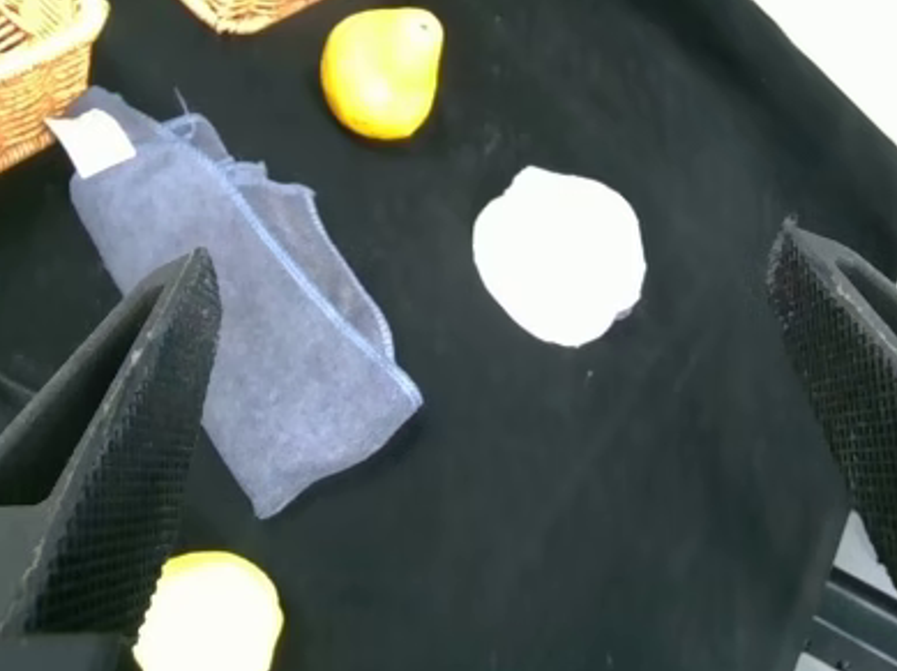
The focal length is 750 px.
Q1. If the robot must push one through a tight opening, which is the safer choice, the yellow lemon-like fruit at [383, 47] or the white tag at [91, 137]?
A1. the white tag

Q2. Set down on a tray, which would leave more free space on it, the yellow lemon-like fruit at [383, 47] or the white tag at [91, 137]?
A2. the white tag

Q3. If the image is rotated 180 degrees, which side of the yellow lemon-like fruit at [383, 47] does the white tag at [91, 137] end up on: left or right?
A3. right

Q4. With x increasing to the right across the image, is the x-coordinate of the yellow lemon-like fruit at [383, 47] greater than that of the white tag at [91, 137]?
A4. yes

